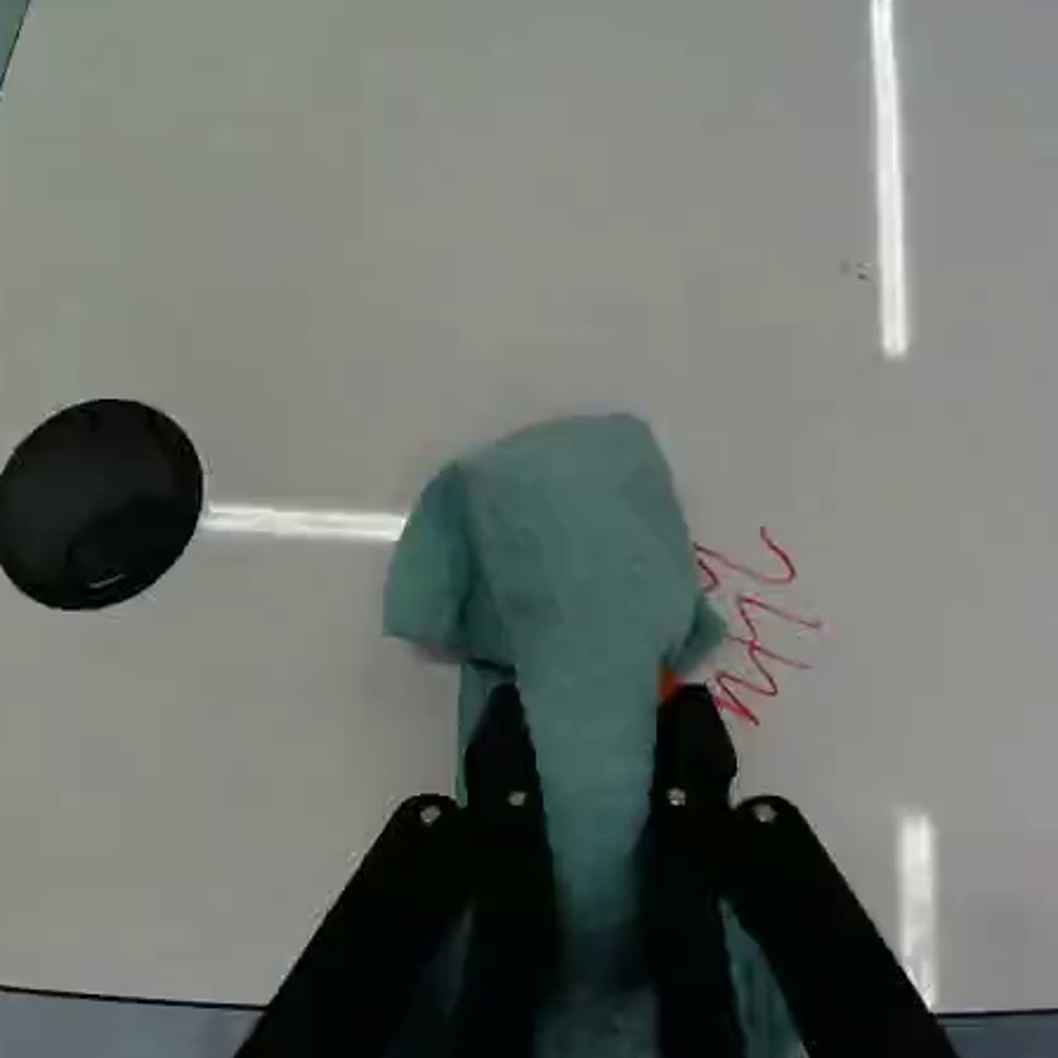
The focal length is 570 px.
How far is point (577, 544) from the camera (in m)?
0.170
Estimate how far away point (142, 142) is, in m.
0.239
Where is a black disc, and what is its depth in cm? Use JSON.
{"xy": [95, 506], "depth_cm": 20.8}
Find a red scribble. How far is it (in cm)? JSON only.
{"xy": [761, 624], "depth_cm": 20.9}
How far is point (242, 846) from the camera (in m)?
0.186
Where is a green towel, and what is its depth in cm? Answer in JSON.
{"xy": [572, 527], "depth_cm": 17.2}
